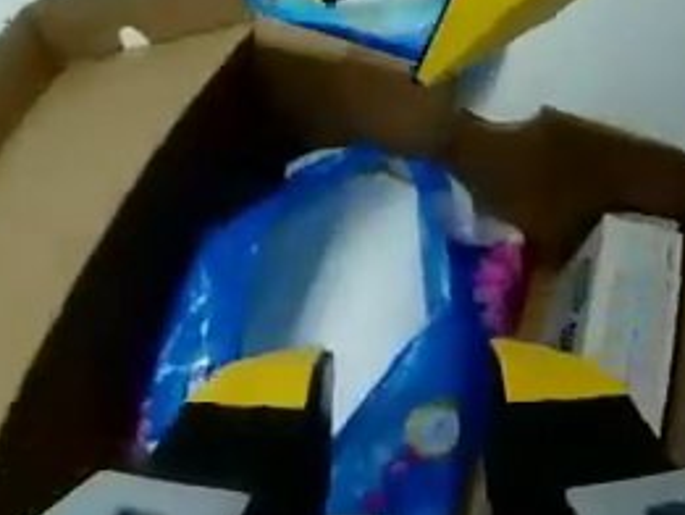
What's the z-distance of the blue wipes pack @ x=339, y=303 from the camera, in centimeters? ~16.6 centimeters.
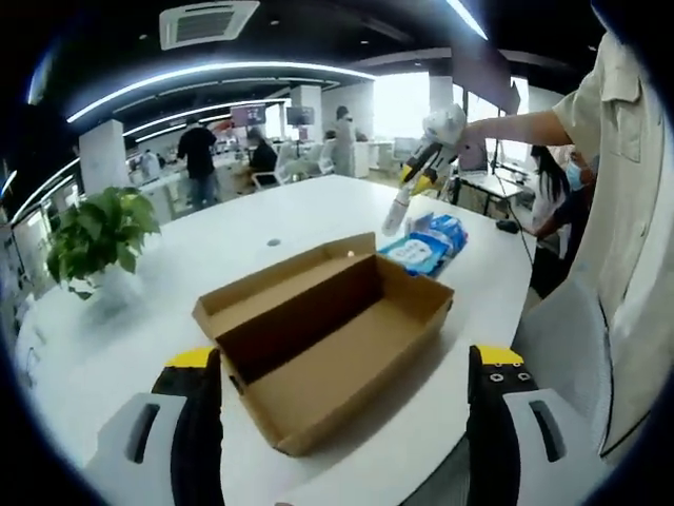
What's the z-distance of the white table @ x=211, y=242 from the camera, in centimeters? ~61.4 centimeters.
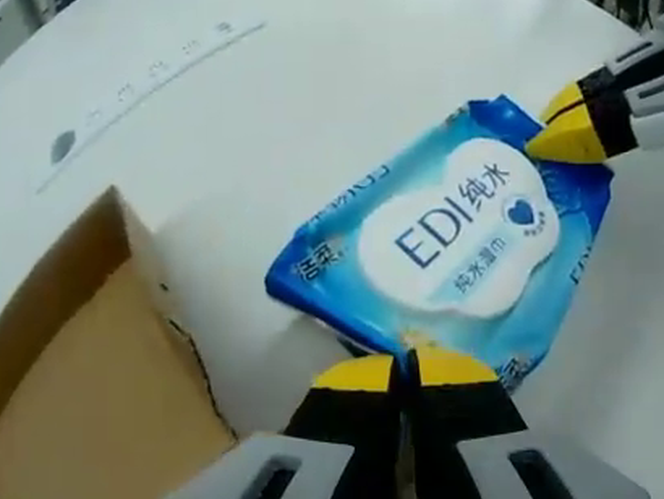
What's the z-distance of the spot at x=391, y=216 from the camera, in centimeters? ~14.9 centimeters.
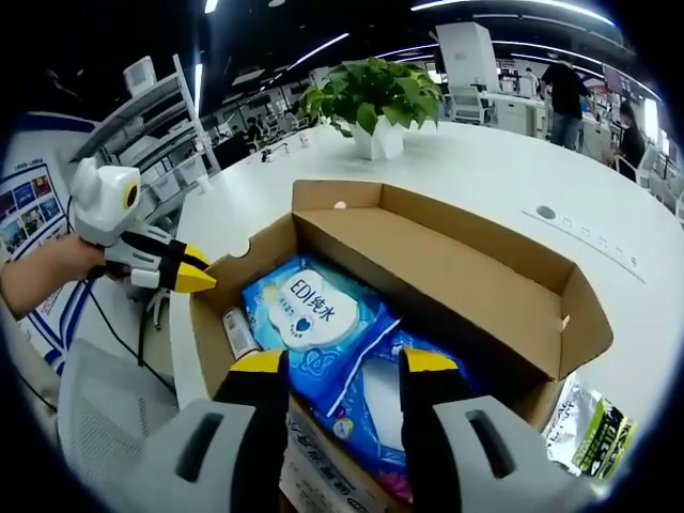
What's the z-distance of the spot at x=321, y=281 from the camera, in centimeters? ~23.1 centimeters.
